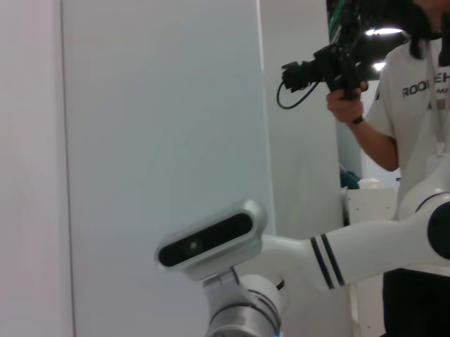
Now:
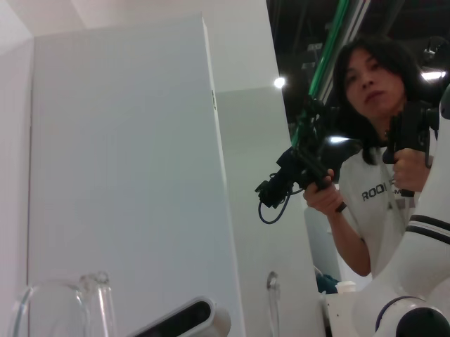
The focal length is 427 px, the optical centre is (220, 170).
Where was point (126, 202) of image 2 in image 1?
[159, 93]
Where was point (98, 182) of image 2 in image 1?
[131, 71]
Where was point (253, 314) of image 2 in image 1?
[275, 205]
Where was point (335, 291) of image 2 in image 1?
[357, 187]
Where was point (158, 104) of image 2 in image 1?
out of view
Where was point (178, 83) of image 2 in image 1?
out of view
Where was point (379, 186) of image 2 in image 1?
[421, 83]
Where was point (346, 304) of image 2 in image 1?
[367, 199]
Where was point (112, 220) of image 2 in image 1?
[146, 111]
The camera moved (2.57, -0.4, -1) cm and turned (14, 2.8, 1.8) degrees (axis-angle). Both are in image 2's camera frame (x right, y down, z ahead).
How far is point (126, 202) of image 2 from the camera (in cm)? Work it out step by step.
In image 1: (159, 93)
Lens distortion: small
Without the rotation = (159, 93) rotated by (-14, -2.8, -1.8) degrees = (138, 200)
Parallax in x = 138 - 126 = 12 px
Pixels from centre = 138 - 220 = -82 px
Depth = (focal length * move right - pixels from centre * move ahead) / parallax = (427 * 2.57 - (-82) * (-1)) / 12 = (1097.39 - 82) / 12 = 1015.39 / 12 = 84.6 cm
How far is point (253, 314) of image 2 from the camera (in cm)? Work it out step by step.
In image 1: (275, 205)
Lens distortion: small
Without the rotation = (275, 205) rotated by (-14, -2.8, -1.8) degrees = (259, 312)
Parallax in x = 259 - 253 = 6 px, too small to triangulate
Depth by eye ~ 171.8 cm
